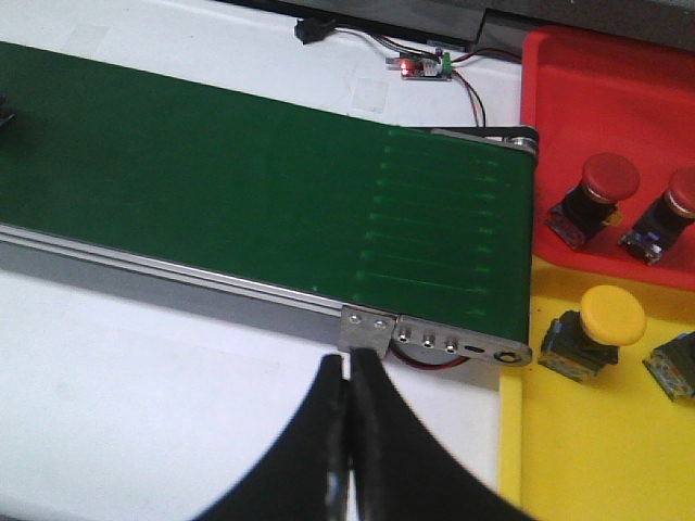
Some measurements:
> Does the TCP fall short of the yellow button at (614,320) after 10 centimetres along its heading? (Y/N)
Y
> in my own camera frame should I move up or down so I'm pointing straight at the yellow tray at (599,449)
Down
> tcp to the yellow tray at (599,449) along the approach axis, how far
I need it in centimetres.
18.2 centimetres
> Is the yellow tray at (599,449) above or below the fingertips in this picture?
Below
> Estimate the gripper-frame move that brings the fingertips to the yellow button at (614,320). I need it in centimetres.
Right: 15.1 centimetres, down: 7.7 centimetres and forward: 17.9 centimetres
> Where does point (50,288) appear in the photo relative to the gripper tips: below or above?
Above
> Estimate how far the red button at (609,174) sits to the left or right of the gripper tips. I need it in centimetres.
Right: 17.4 centimetres
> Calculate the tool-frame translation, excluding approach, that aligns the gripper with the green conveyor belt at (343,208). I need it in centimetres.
Left: 0.5 centimetres and down: 2.8 centimetres
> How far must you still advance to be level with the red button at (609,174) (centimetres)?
26.1 centimetres
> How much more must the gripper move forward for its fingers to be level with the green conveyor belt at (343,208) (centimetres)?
23.8 centimetres
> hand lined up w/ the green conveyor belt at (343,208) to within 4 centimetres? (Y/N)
Y
